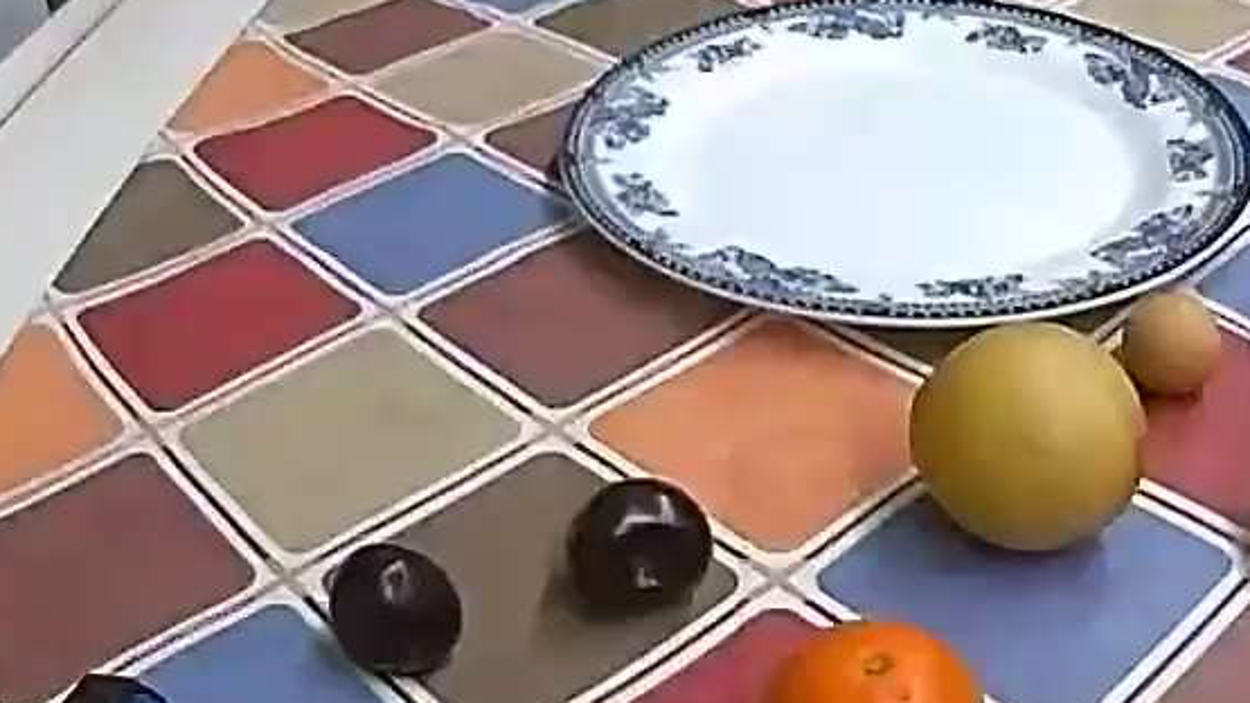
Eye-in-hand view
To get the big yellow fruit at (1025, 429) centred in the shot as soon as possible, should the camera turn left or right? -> right
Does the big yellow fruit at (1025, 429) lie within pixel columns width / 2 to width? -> yes
